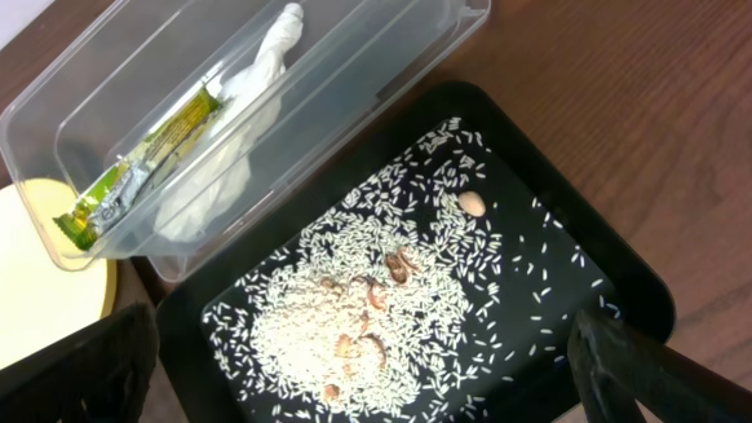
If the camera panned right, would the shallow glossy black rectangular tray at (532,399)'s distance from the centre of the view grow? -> no
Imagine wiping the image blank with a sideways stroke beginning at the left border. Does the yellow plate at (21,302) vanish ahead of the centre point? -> yes
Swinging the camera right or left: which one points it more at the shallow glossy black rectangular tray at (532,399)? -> right
